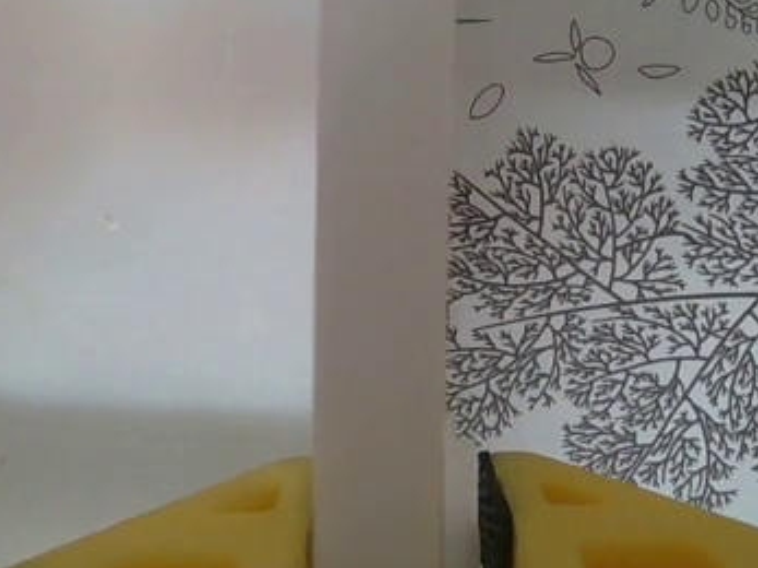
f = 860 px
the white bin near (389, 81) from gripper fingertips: 5.0 cm
